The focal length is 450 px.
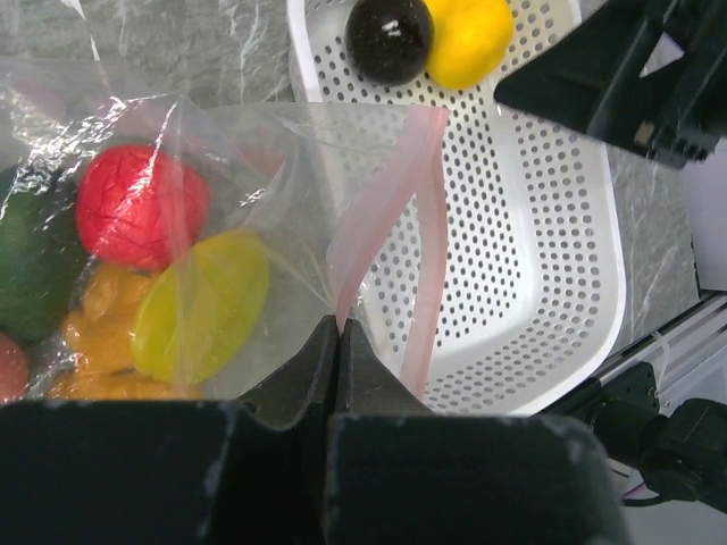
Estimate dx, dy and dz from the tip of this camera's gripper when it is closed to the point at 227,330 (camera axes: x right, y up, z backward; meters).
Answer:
(-0.072, -0.015, -0.108)

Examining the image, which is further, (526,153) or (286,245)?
(526,153)

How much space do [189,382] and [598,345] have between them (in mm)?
319

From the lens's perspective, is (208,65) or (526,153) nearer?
(208,65)

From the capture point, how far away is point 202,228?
0.27m

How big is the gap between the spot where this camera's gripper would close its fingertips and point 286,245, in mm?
161

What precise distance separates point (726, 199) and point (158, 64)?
2.189ft

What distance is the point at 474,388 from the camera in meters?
0.36

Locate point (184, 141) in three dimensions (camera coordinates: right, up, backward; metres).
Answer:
(-0.115, 0.087, -0.288)

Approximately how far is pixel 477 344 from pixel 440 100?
0.22m

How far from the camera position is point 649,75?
21.9 cm

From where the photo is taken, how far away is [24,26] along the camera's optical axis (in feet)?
0.86

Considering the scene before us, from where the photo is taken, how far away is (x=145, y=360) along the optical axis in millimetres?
233

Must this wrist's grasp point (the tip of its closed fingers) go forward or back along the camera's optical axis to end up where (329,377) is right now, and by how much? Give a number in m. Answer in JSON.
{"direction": "back", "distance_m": 0.053}

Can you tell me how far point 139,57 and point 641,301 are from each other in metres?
0.57

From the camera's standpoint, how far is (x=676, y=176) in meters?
0.55

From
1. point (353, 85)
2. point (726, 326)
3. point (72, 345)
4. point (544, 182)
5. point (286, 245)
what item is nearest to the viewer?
point (72, 345)

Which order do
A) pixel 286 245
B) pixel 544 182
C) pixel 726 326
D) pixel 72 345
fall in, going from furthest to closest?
pixel 726 326, pixel 544 182, pixel 286 245, pixel 72 345

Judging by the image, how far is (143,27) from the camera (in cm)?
29.1

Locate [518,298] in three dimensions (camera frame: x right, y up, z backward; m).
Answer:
(0.153, -0.022, -0.435)

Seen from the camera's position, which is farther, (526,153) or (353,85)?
(526,153)

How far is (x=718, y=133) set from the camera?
0.739ft

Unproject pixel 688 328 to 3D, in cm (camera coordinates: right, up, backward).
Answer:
(42.6, -6.9, -57.2)

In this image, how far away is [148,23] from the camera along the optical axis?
29.2 centimetres

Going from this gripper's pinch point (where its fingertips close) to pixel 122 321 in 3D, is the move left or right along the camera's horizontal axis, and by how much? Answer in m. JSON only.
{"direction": "left", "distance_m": 0.123}

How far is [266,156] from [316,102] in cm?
6.6
